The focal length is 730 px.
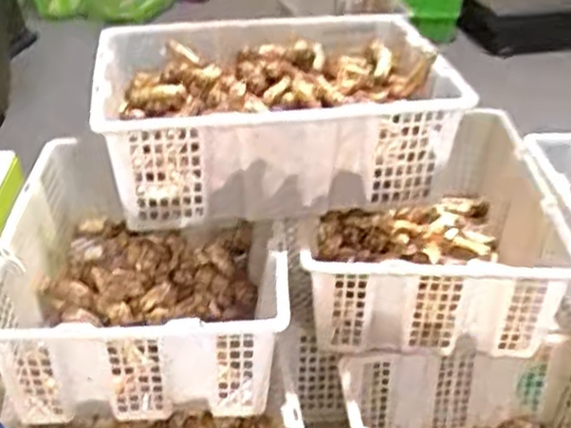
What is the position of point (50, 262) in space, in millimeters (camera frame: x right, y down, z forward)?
(-346, 71, 1068)

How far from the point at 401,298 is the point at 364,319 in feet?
0.198

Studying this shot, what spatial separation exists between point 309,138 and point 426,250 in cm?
34.5

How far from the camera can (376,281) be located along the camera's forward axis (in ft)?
3.031

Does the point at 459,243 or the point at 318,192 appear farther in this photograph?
the point at 459,243

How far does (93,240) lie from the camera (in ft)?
3.931

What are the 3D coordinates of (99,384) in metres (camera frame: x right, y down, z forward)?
(-0.219, 0.200, 0.847)

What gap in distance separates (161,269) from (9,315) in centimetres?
25.5

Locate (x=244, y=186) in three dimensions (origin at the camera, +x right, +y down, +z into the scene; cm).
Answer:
(-5.3, -3.5, 93.5)

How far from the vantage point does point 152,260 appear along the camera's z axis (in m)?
1.101

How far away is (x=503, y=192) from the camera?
3.950 ft

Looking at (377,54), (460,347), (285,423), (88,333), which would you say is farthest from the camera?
(377,54)

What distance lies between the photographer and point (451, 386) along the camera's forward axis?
102.8 centimetres

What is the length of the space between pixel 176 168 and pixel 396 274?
0.303 m

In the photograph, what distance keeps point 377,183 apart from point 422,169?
62 mm

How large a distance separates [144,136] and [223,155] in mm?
103

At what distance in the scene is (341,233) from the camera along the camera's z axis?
116.5cm

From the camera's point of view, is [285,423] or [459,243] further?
[459,243]

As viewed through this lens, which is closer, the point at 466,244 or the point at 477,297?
the point at 477,297

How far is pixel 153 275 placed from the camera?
1.064 metres

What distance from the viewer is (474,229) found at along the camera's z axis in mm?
1230

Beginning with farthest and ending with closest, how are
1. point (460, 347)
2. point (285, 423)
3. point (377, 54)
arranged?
point (377, 54), point (460, 347), point (285, 423)

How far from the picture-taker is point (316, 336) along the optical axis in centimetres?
102.3
